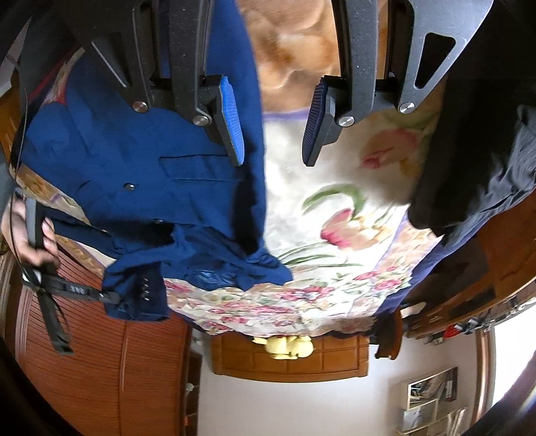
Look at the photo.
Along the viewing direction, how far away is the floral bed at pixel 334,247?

I'd say 423 millimetres.

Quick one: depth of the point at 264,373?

About 1397 millimetres from the camera.

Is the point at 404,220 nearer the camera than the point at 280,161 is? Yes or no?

No.

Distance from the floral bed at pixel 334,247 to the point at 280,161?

Best guess: 249 millimetres.

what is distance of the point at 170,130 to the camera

Depth: 206 millimetres.

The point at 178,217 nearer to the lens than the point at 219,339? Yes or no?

Yes.

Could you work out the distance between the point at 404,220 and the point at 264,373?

Roughly 1785 millimetres.

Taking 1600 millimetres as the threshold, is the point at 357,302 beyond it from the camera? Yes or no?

No.

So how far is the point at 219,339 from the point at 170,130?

Close to 1933 millimetres.

